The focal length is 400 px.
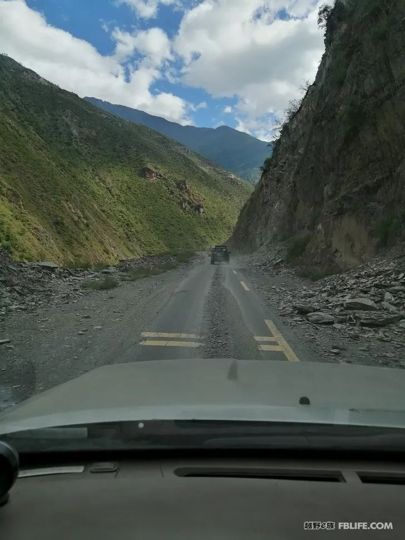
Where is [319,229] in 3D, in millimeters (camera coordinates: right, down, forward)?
(6263, -2142, 21625)

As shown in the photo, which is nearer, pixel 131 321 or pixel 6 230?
pixel 131 321

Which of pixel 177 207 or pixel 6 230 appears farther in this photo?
pixel 177 207

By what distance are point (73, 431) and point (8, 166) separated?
35174 mm

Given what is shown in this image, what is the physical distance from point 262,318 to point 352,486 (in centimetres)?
747

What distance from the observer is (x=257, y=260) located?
32094 millimetres

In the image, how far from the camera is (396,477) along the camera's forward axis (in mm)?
2033

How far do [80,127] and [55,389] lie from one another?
7286cm

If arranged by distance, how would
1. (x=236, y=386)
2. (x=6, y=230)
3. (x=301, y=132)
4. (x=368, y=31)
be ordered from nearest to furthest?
(x=236, y=386) → (x=368, y=31) → (x=6, y=230) → (x=301, y=132)

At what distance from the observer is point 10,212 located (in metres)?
25.5

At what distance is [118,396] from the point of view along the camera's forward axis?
2.74m

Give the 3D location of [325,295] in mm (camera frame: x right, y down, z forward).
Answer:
(3600, 751, 11867)

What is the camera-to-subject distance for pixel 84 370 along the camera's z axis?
5.54m

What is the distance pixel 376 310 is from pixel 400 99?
9915 mm

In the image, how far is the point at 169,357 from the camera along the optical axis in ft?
20.0

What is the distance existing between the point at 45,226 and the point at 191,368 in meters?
28.7

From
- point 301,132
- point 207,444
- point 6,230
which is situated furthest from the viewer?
point 301,132

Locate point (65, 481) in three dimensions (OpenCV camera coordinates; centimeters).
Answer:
(-68, 105, 201)

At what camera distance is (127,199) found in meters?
63.0

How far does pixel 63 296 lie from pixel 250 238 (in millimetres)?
34956

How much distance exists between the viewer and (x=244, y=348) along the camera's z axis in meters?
6.72

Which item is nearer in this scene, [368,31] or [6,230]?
[368,31]

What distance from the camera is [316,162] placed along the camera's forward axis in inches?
982
